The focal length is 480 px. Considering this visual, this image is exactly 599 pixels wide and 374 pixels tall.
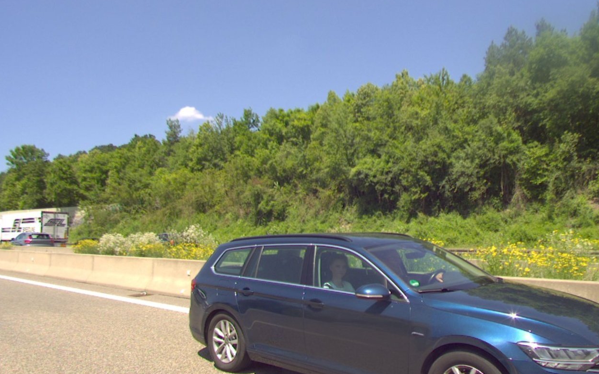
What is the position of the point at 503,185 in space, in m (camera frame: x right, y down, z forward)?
(14.90, -0.11, 34.00)

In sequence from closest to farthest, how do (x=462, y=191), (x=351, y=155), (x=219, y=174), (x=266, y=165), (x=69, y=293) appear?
(x=69, y=293)
(x=462, y=191)
(x=351, y=155)
(x=266, y=165)
(x=219, y=174)

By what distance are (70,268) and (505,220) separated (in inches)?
1071

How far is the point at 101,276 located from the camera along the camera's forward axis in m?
14.0

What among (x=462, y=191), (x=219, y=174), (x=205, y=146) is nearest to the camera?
(x=462, y=191)

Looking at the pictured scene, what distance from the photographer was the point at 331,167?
44254 millimetres

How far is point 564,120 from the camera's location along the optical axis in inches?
1263

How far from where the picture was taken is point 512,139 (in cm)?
3313

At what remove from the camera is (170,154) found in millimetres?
80573

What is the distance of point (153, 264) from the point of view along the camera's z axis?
12.1 meters

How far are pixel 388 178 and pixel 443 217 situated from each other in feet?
20.7

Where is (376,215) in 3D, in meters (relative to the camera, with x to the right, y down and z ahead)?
(6.72, 2.39, 41.15)

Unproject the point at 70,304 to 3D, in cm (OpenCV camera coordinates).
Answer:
(-482, 244, 1045)

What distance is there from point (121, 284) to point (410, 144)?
1166 inches

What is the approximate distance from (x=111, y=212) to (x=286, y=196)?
36.4 meters

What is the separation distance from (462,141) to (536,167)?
631 centimetres

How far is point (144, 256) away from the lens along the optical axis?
13.8 m

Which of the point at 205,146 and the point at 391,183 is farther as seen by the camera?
the point at 205,146

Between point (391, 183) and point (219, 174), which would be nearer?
point (391, 183)

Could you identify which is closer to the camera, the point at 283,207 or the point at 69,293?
the point at 69,293

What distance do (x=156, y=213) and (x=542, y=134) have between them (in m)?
50.1

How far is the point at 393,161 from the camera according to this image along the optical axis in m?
40.5

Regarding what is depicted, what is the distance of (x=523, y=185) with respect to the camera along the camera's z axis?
33.4 meters
